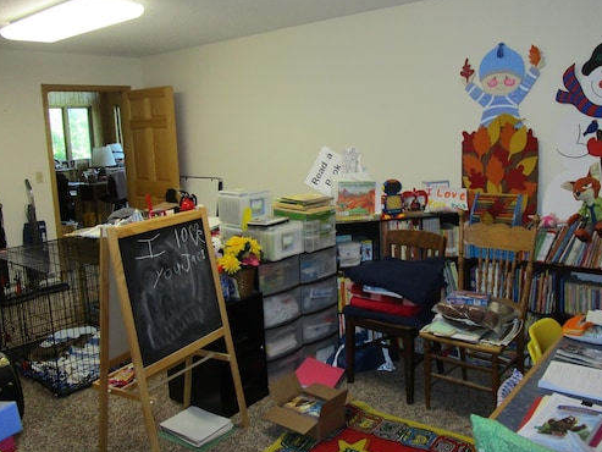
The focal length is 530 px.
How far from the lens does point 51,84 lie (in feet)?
18.0

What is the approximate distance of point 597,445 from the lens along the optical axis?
135 cm

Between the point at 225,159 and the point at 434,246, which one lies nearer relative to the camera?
the point at 434,246

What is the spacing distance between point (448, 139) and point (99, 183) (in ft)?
19.9

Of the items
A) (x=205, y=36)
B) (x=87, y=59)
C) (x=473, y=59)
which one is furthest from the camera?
(x=87, y=59)

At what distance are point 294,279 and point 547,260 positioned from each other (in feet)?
4.96

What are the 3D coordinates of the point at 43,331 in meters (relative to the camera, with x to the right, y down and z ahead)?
(-1.97, 0.81, 4.17)

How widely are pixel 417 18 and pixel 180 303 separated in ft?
8.68

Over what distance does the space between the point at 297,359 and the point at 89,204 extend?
21.2ft

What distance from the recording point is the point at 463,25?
355 centimetres

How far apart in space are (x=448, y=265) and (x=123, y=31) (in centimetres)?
323

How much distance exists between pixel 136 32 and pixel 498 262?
3.46m

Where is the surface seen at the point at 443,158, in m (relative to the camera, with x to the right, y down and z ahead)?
(1.03, -0.49, 3.79)

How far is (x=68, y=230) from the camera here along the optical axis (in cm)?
751

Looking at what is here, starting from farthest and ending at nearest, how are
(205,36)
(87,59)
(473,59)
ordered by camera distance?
(87,59), (205,36), (473,59)

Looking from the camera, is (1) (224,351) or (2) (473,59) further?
(2) (473,59)

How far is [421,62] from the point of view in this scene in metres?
3.80

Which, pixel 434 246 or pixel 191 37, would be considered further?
pixel 191 37

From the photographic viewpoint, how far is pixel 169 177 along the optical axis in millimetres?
5799

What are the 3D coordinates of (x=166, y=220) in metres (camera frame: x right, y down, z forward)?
(-0.62, -0.03, 2.48)

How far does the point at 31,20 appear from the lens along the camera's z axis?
3576 mm

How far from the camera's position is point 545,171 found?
11.0ft

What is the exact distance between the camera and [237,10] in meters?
3.76
